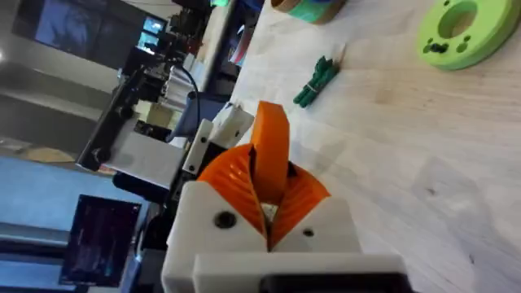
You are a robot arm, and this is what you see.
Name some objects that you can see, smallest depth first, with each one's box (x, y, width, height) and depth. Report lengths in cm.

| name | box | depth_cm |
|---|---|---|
| lime green plastic disc | [417, 0, 104, 70] | 30.1 |
| green cable bundle | [293, 56, 46, 52] | 48.0 |
| black monitor | [59, 195, 82, 92] | 198.4 |

